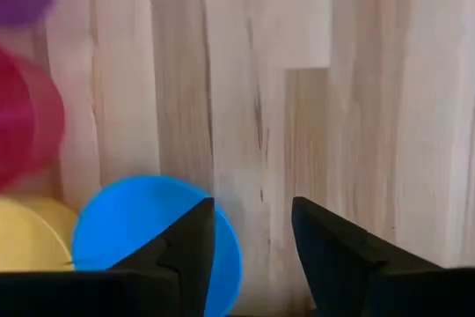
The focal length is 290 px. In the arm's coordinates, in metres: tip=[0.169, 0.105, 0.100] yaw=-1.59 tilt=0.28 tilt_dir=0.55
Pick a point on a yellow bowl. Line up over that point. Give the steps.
Yellow bowl: at (7, 234)
Spot straight below the gripper: (268, 165)
Offset right in the picture ≈ -0.186 m
Offset up in the picture ≈ -0.048 m
Picture right, in the arm's axes = (cos(yaw), sin(yaw)) = (cos(-1.59), sin(-1.59)) = (-0.019, -1.000)
Picture up, in the arm's axes = (-sin(yaw), cos(yaw)) = (1.000, -0.019)
Move = offset right × picture right + offset up × picture up = -0.186 × (-0.019, -1.000) + (-0.048) × (1.000, -0.019) = (-0.044, 0.187) m
Goal = tip + move = (0.169, 0.105) + (-0.044, 0.187) = (0.125, 0.292) m
Length of the move = √((-0.044)² + 0.187²) = 0.192 m
Lined up to begin with (within 0.02 m)? 0.192 ≥ 0.02, so no
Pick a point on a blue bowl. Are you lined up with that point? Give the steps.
Blue bowl: at (138, 206)
Spot straight below the gripper: (268, 165)
Offset right in the picture ≈ -0.091 m
Offset up in the picture ≈ -0.026 m
Picture right, in the arm's axes = (cos(yaw), sin(yaw)) = (cos(-1.59), sin(-1.59)) = (-0.019, -1.000)
Picture up, in the arm's axes = (-sin(yaw), cos(yaw)) = (1.000, -0.019)
Move = offset right × picture right + offset up × picture up = -0.091 × (-0.019, -1.000) + (-0.026) × (1.000, -0.019) = (-0.024, 0.091) m
Goal = tip + move = (0.169, 0.105) + (-0.024, 0.091) = (0.145, 0.196) m
Length of the move = √((-0.024)² + 0.091²) = 0.094 m
Lined up (within 0.02 m)? 0.094 ≥ 0.02, so no
